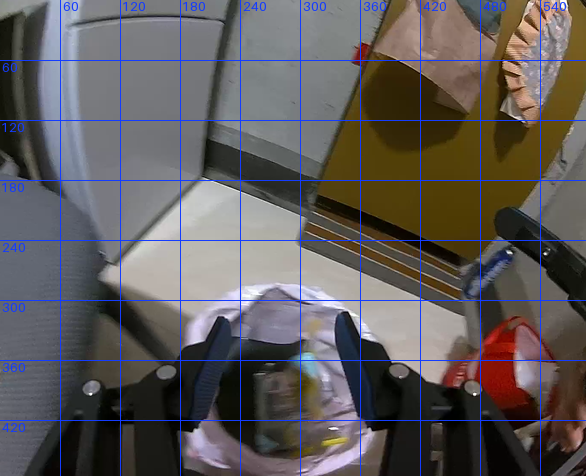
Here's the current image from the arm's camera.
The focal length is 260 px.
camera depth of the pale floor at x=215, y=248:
750 mm.
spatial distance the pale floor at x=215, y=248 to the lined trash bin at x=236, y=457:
613 mm.
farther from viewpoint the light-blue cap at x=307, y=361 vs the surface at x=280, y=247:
The surface at x=280, y=247.
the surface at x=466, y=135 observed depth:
636 mm.
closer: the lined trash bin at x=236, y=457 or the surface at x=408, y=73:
The lined trash bin at x=236, y=457.
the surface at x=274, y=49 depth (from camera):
677 mm.
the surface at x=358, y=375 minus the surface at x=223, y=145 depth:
-852 mm.
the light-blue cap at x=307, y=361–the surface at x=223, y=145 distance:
836 mm.
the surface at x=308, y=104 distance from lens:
781 mm.
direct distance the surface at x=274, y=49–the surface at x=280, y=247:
650 mm.
